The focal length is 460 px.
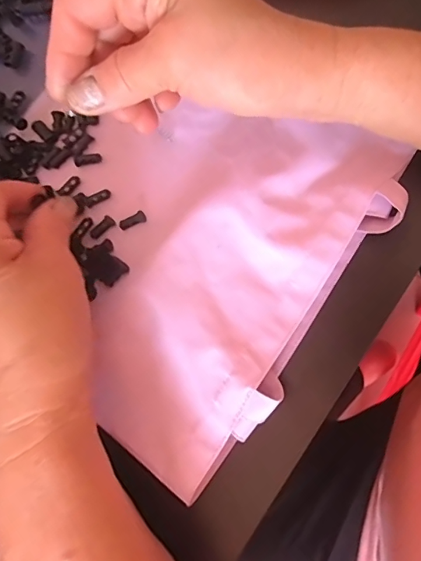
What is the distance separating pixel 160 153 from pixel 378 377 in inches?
26.39

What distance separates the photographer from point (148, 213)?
31.3 cm

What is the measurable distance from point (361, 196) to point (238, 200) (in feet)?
0.241

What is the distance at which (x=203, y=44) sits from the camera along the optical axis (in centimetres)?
17.8

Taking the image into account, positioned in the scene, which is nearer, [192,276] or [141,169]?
[192,276]

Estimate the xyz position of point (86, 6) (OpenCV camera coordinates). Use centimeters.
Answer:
(-5.2, -11.8, 19.6)

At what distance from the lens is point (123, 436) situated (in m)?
0.295

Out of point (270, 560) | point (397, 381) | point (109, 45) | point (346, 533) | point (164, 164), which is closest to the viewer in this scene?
point (109, 45)

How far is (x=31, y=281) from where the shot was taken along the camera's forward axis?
0.794 ft

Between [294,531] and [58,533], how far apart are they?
378mm

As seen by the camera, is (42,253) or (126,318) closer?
(42,253)

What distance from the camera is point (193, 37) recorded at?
17.7 cm

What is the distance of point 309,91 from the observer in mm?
196

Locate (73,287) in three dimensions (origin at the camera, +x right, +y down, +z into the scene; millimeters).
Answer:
(-66, 0, 259)

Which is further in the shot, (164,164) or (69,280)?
(164,164)

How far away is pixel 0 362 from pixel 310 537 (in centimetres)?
38.9

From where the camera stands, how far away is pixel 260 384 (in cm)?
26.4

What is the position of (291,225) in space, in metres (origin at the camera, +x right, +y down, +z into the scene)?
(0.049, -0.034, 0.270)

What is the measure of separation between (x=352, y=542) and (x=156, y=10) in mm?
454

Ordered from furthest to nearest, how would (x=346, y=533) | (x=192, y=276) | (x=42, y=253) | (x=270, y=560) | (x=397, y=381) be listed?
(x=397, y=381) → (x=270, y=560) → (x=346, y=533) → (x=192, y=276) → (x=42, y=253)

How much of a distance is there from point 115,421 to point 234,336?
0.277 feet

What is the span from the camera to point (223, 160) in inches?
11.70

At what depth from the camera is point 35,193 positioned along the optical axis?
29.8cm
